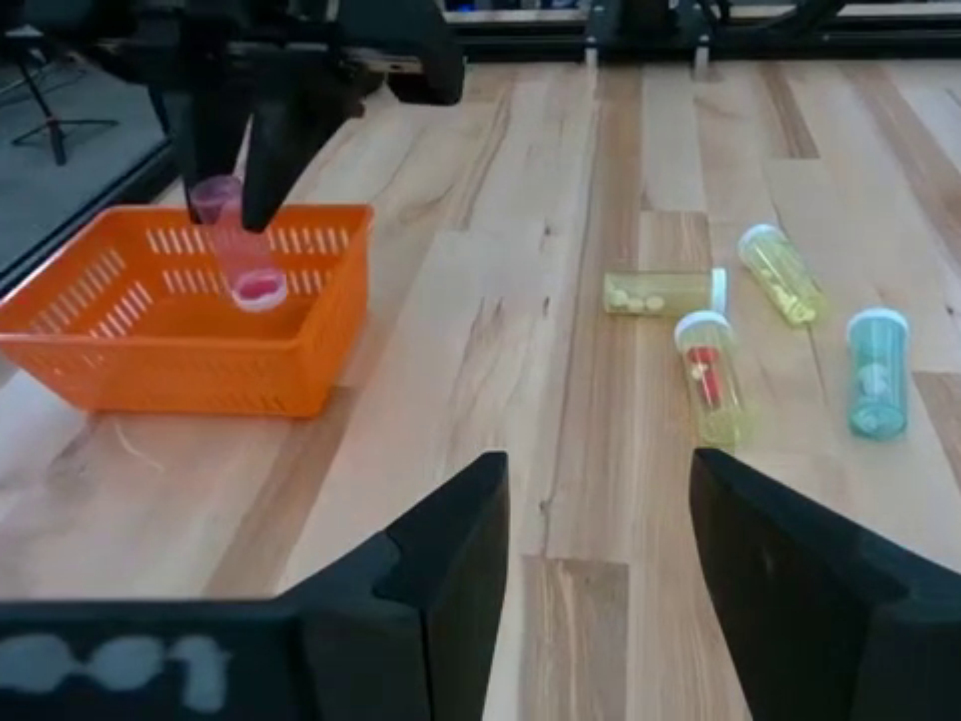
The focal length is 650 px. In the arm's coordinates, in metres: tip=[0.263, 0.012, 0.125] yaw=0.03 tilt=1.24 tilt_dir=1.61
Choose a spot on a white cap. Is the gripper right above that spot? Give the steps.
White cap: pixel (705, 317)
Spot straight below the gripper: below the image
Offset right in the image: about 0.061 m
Offset up in the image: about 0.179 m
Image right, in the arm's axes = (cos(yaw), sin(yaw)) = (cos(0.03), sin(0.03)) = (1.000, 0.030)
Image up, in the arm's axes = (-sin(yaw), cos(yaw)) = (-0.030, 1.000)
Move = offset right * image right + offset up * image up = 0.061 * (1.000, 0.030) + 0.179 * (-0.030, 1.000) = (0.056, 0.181) m
New position = tip + move = (0.263, 0.012) + (0.056, 0.181) = (0.319, 0.193) m
Length of the move = sqrt(0.056^2 + 0.181^2) = 0.189 m
Lined up (within 0.02 m)? 0.189 >= 0.02, so no
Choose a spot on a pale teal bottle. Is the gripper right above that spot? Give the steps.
Pale teal bottle: pixel (877, 331)
Spot straight below the gripper: below the image
Offset right in the image: about 0.140 m
Offset up in the image: about 0.171 m
Image right, in the arm's axes = (cos(yaw), sin(yaw)) = (cos(0.03), sin(0.03)) = (1.000, 0.030)
Image up, in the arm's axes = (-sin(yaw), cos(yaw)) = (-0.030, 1.000)
Move = offset right * image right + offset up * image up = 0.140 * (1.000, 0.030) + 0.171 * (-0.030, 1.000) = (0.135, 0.175) m
New position = tip + move = (0.263, 0.012) + (0.135, 0.175) = (0.398, 0.187) m
Length of the move = sqrt(0.135^2 + 0.175^2) = 0.221 m
Lined up (within 0.02 m)? 0.221 >= 0.02, so no
